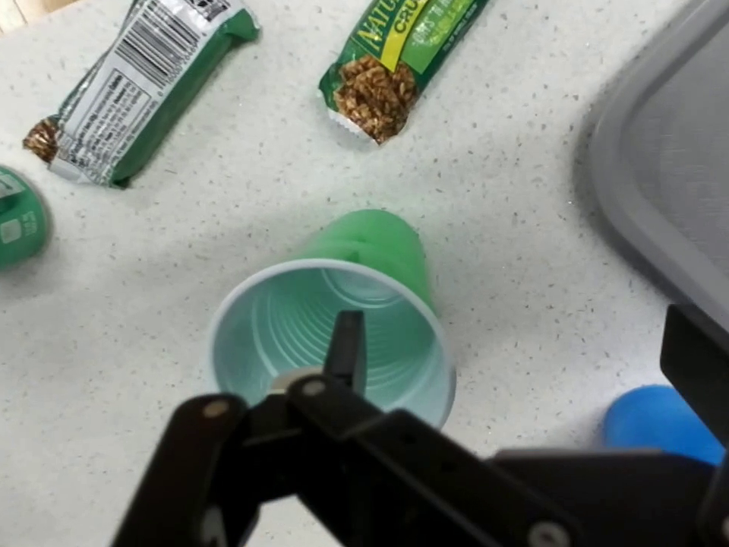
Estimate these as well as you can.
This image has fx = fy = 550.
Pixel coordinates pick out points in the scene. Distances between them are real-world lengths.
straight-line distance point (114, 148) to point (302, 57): 4 in
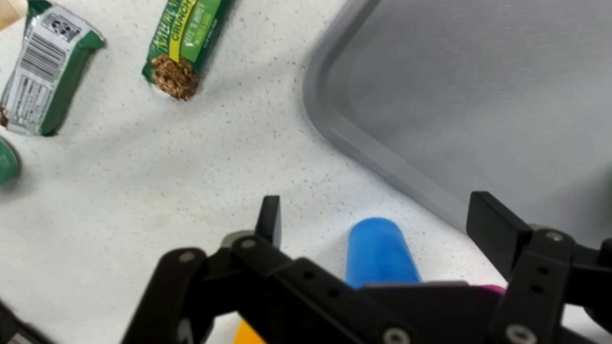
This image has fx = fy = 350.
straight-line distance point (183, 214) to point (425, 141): 10 in
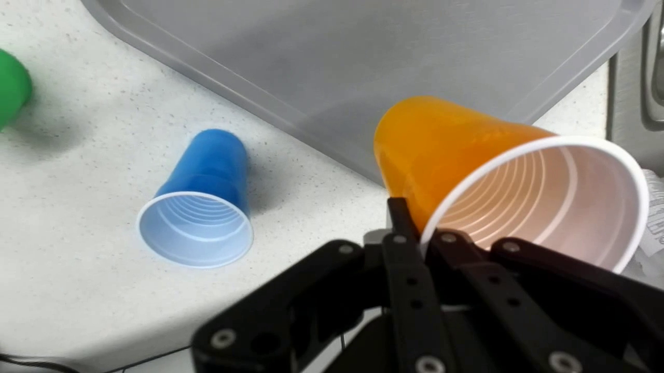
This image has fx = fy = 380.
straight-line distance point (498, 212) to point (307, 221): 12 in
